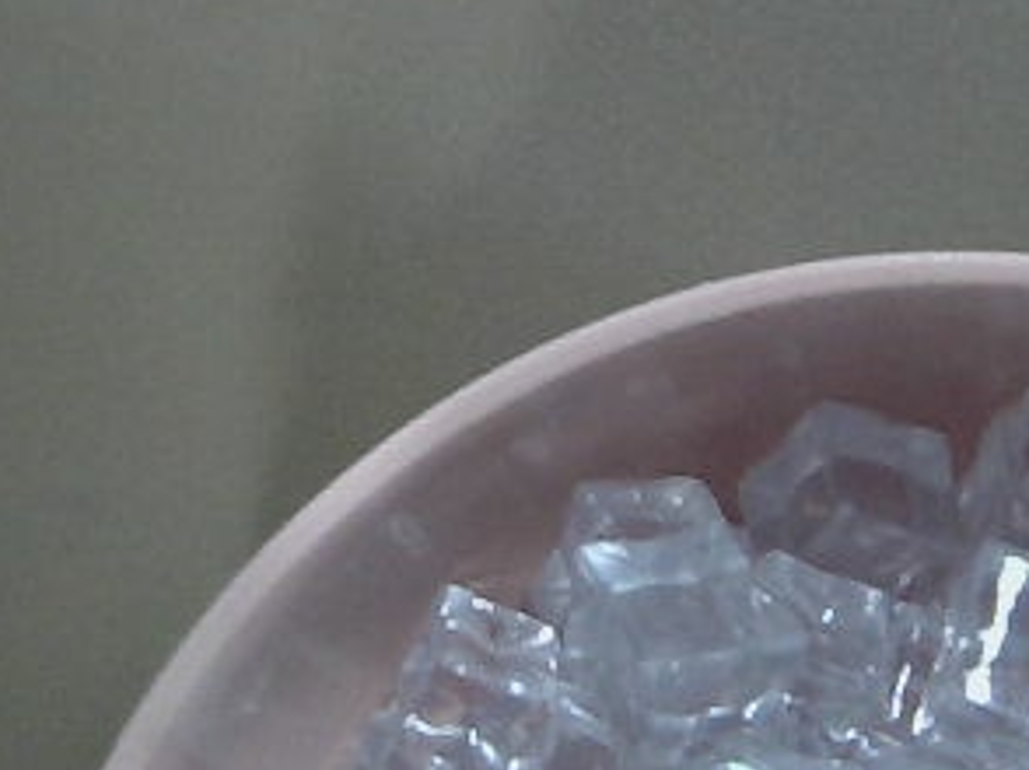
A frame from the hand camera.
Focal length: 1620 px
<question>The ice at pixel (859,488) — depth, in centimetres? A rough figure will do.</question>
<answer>22 centimetres</answer>
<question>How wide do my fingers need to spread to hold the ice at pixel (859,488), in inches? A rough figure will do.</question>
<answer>1 inch</answer>
